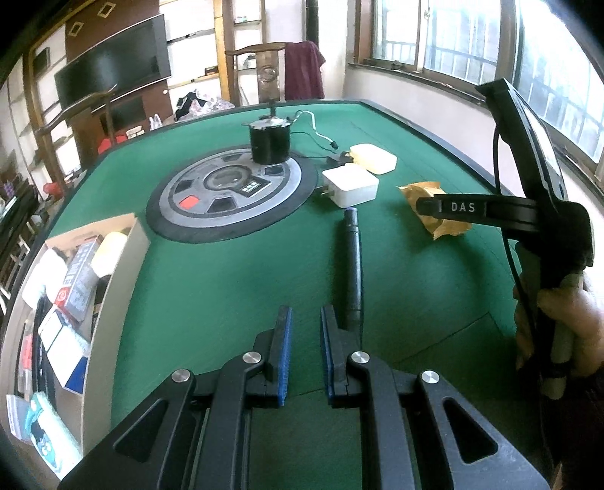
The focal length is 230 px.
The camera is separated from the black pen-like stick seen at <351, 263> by 17.8 cm.
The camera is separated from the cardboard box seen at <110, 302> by 12.5 cm.
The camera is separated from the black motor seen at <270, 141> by 27.6 cm.
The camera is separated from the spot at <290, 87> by 98.9 cm.
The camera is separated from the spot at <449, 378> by 12.0 cm.
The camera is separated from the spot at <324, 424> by 11.0 cm.
